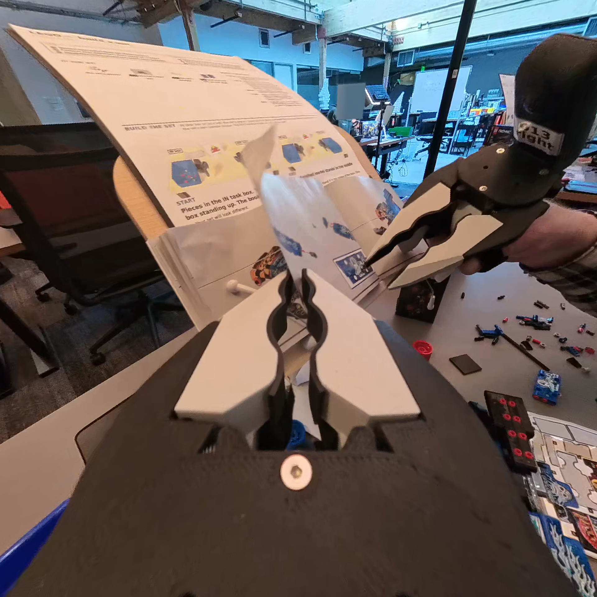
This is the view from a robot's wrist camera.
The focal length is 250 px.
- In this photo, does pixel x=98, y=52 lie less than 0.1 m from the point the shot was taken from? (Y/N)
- N
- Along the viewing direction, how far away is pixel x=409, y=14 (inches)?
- 188.7 in
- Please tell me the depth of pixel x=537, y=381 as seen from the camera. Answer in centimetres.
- 36.2 cm
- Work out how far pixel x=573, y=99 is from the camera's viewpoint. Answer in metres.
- 0.147 m
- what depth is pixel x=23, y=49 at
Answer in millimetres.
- 4280 mm
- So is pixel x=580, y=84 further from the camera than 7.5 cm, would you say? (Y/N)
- Y
